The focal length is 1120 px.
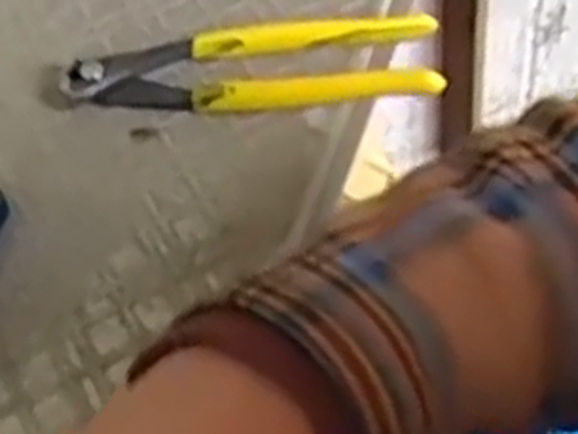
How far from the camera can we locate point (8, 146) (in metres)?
0.494

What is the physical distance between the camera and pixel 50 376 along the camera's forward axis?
1.389 ft

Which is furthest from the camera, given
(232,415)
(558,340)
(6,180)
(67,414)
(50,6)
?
(50,6)

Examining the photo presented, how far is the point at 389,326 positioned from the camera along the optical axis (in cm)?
23.9

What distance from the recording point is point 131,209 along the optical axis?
0.467 m

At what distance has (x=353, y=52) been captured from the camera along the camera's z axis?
1.668ft

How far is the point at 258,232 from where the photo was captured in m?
0.455

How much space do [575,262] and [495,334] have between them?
25 mm

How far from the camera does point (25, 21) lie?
54.4 centimetres

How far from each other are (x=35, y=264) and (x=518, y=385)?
244mm

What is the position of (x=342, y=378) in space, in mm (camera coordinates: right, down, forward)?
(11, 33, 229)

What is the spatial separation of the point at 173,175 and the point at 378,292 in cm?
24.5

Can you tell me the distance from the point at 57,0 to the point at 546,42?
0.494m

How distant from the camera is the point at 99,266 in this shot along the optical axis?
452 mm

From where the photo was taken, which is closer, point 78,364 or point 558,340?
point 558,340

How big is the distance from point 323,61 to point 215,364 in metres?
0.296

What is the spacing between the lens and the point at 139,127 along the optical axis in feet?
1.619

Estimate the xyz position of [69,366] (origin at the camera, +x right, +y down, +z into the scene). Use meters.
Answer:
(-0.084, 0.057, 0.424)

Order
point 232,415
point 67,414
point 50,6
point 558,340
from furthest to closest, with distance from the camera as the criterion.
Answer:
point 50,6 > point 67,414 > point 558,340 > point 232,415

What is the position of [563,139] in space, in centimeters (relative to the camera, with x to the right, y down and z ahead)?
(7.0, -2.0, 29.1)

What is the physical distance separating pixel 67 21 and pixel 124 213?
0.126 metres
